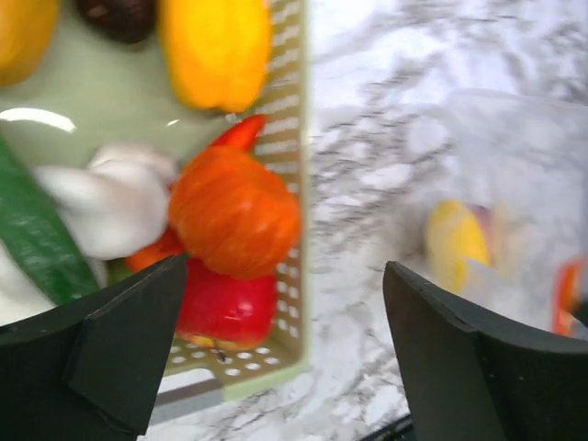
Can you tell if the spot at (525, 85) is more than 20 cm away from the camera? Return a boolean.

True

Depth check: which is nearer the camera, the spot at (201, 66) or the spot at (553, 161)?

The spot at (201, 66).

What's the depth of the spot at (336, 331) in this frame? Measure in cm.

37.1 cm.

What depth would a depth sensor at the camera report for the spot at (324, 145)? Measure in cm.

34.2 cm.

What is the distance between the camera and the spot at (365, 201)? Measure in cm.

37.3 cm.

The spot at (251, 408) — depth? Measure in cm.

33.0 cm.

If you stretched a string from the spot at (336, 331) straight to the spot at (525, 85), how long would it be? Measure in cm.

42.8 cm.

